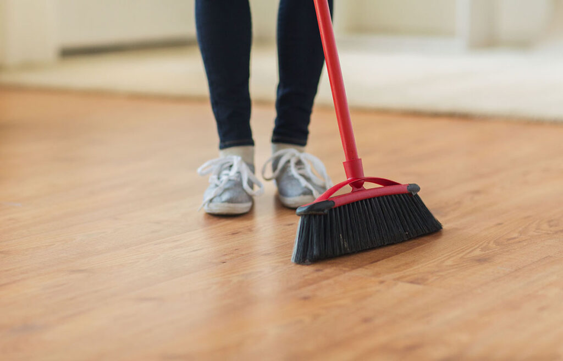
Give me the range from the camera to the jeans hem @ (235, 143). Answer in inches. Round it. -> 92 in.
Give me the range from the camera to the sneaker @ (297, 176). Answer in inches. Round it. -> 91 in.
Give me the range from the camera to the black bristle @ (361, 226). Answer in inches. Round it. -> 78 in.
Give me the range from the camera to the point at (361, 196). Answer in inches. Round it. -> 78 in.
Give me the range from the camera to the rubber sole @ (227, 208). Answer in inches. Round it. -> 88 in.
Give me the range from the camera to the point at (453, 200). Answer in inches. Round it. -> 92 in.
